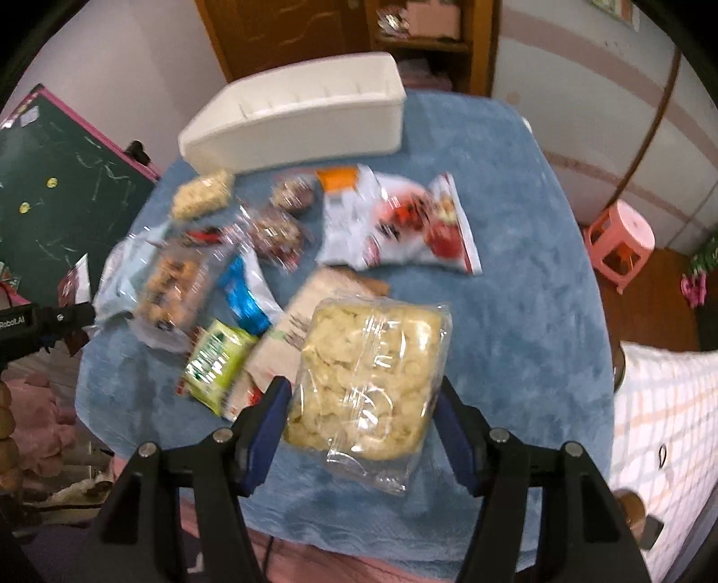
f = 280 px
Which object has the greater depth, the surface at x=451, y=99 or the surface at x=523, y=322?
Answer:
surface at x=451, y=99
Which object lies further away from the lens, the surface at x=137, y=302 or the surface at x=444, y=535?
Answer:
surface at x=137, y=302
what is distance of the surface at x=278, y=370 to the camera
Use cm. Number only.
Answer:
19.0
